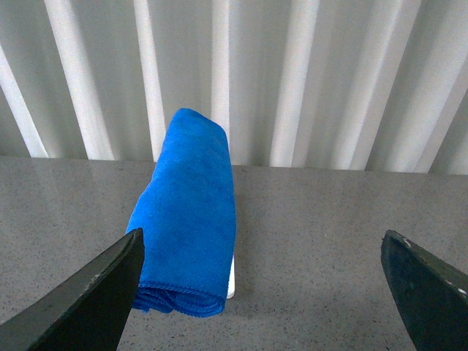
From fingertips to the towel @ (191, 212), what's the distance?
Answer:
219 mm
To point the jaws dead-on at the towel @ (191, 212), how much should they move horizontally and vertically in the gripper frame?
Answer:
54 mm left / 118 mm down
